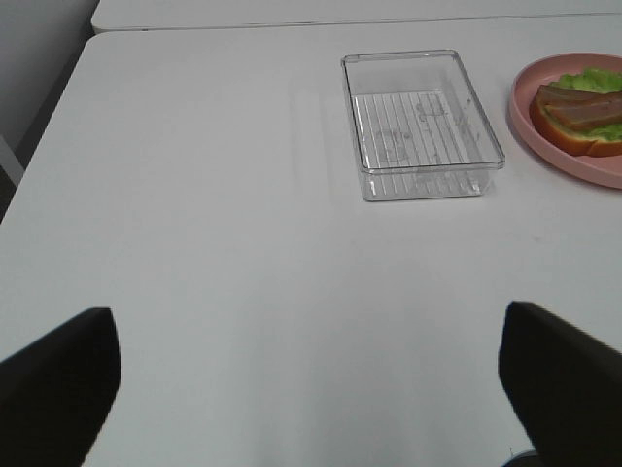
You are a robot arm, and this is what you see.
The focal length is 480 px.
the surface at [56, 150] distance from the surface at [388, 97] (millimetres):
385
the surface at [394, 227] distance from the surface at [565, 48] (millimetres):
398
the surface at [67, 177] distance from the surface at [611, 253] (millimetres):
533
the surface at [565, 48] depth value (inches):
25
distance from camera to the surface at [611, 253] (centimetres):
43
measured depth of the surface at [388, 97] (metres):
0.59
